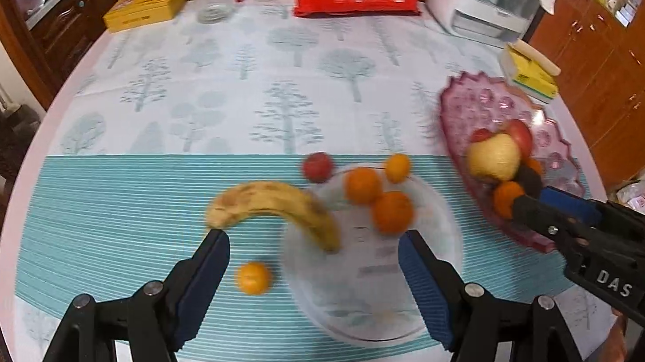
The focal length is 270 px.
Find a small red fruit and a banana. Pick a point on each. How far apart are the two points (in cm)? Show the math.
Small red fruit: at (318, 166), depth ~ 28.2 cm
Banana: at (272, 204), depth ~ 25.6 cm
Gap across the image ~ 5.7 cm
Depth gap = 28.2 - 25.6 = 2.6 cm
Total distance = sqrt(gap across the image**2 + depth gap**2) = sqrt(5.7**2 + 2.6**2) = 6.3 cm
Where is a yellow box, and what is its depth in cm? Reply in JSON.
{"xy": [146, 6], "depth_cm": 43.6}
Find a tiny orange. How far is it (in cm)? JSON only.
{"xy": [253, 277], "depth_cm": 21.3}
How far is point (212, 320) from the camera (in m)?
0.22
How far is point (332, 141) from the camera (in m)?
0.33
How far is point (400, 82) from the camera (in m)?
0.40
